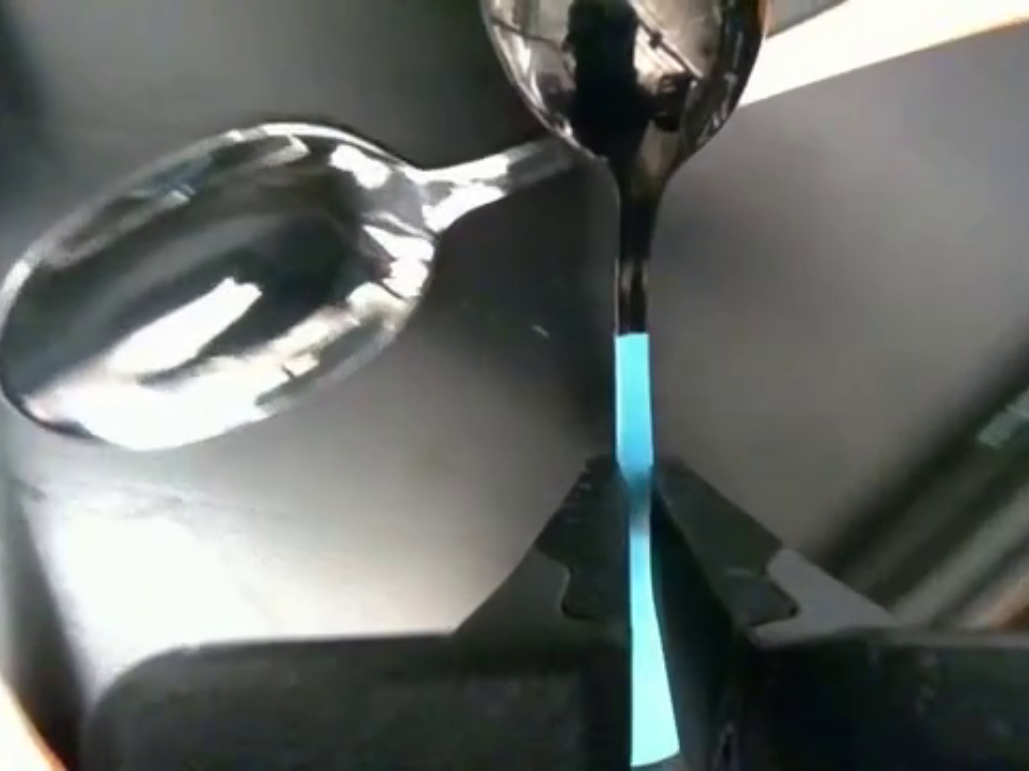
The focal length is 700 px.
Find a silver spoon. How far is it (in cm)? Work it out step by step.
Location: (221, 288)
Opposite edges: (210, 139), (341, 376)
Apparent span = √((341 − 210)² + (376 − 139)²) = 271 px
True span ≈ 3.6 cm
Depth = focal length × true span / apparent span = 700 × 3.6 / 271 = 9.3 cm
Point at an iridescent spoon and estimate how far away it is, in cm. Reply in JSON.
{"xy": [627, 67], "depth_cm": 8.5}
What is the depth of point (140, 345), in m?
0.098
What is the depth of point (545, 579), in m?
0.067
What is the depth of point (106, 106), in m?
0.087
